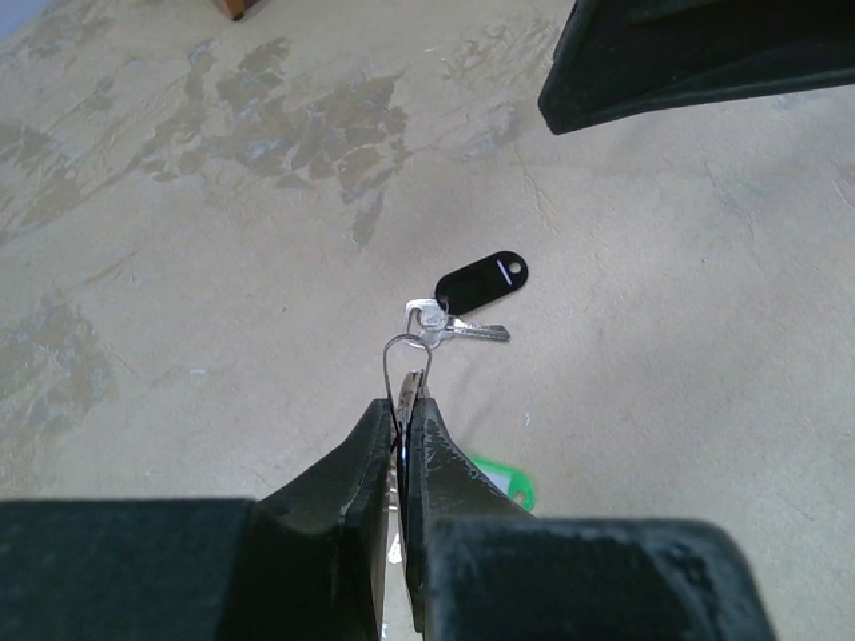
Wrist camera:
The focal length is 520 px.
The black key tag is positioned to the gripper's right.
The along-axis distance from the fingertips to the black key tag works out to 4.2 inches.
